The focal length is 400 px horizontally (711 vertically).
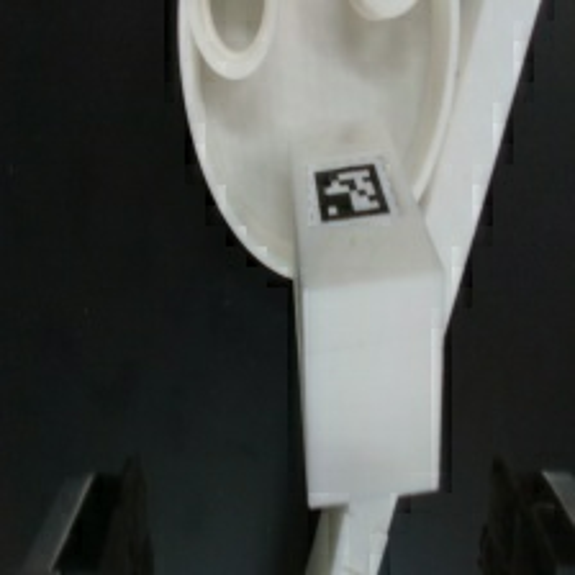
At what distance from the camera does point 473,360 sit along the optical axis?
20.7 centimetres

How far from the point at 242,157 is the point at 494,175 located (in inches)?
4.60

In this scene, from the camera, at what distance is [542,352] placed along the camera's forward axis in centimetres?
20.7

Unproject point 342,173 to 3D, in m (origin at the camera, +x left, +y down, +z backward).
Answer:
(-0.017, -0.020, -0.134)

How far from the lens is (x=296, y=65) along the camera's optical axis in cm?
17.0

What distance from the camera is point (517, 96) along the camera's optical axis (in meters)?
0.18

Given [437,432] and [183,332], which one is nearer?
[437,432]

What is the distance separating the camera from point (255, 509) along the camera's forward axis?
0.22m

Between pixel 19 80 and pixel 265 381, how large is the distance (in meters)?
0.13

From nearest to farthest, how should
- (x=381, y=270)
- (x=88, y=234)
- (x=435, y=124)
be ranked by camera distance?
(x=381, y=270)
(x=435, y=124)
(x=88, y=234)

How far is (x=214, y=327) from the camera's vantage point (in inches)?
7.74

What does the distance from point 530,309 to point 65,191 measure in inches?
8.77

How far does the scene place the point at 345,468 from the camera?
0.11 meters

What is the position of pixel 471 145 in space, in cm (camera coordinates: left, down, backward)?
(-7.0, -3.0, -15.9)

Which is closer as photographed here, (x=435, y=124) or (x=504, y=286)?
(x=435, y=124)

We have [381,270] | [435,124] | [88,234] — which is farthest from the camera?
[88,234]

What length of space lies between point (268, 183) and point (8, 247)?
11.9cm

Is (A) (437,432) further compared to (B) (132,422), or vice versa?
(B) (132,422)

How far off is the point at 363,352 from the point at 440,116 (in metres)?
0.08

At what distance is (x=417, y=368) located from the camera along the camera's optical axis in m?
0.11

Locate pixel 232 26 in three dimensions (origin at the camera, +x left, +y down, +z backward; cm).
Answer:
(2.4, -5.9, -16.6)

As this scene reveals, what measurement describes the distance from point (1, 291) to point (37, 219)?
0.03 metres

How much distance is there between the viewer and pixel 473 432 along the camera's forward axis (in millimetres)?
214
